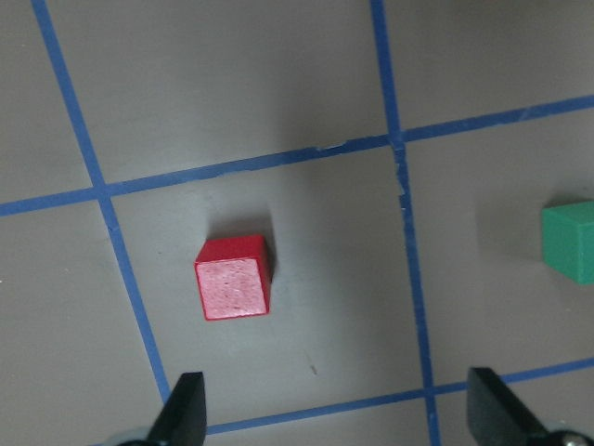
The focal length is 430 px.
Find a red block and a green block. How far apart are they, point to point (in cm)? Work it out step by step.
Red block: pixel (232, 267), depth ≈ 31.1 cm
Green block: pixel (568, 225), depth ≈ 33.0 cm
Gap in the image plane ≈ 25.7 cm
Depth gap = 33.0 - 31.1 = 1.9 cm
Straight-line distance = sqrt(gap in the image plane^2 + depth gap^2) = sqrt(25.7^2 + 1.9^2) = 25.8 cm
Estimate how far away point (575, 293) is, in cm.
38.4
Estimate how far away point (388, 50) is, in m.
0.322
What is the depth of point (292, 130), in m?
0.335
